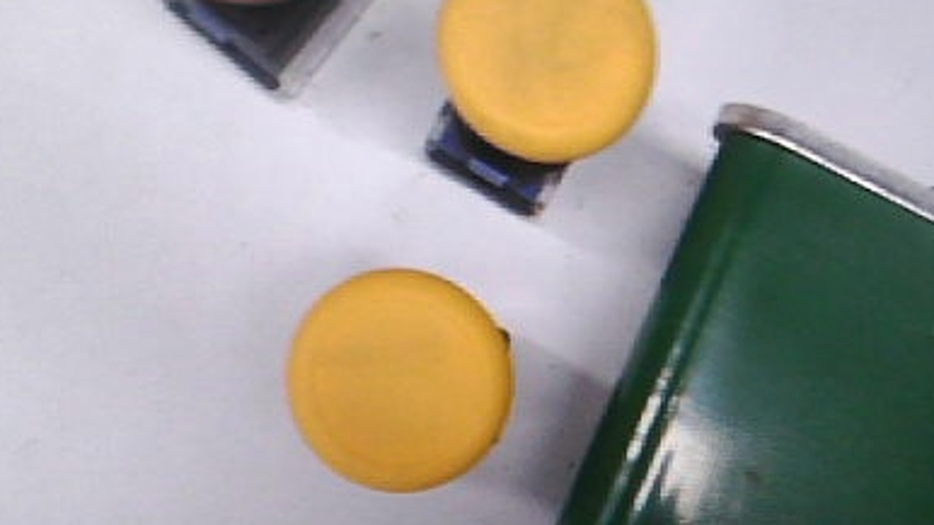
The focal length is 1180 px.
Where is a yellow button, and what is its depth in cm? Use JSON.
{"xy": [543, 20], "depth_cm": 20.4}
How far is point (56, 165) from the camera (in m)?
0.26
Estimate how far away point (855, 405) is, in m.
0.22
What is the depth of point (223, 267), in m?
0.27
